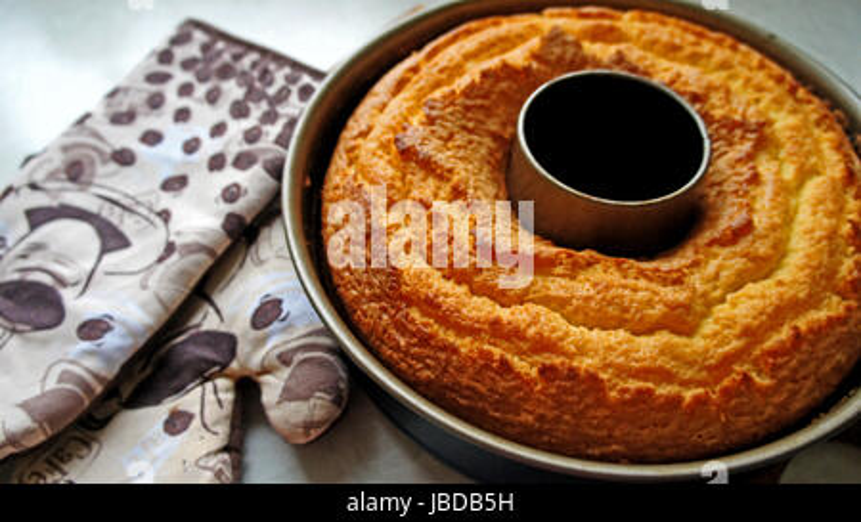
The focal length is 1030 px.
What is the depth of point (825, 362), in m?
0.395
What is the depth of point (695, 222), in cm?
42.8
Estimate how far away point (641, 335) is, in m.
0.396
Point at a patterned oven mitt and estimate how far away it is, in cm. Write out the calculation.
Pixel: (201, 381)
Edge pixels: (18, 480), (309, 304)
Size in pixels = sqrt((309 - 18)**2 + (480 - 304)**2) = 340 px
Actual size ~ 15.0 cm
Distance = focal length * actual size / size in pixels = 1030 * 15.0 / 340 = 45.4 cm
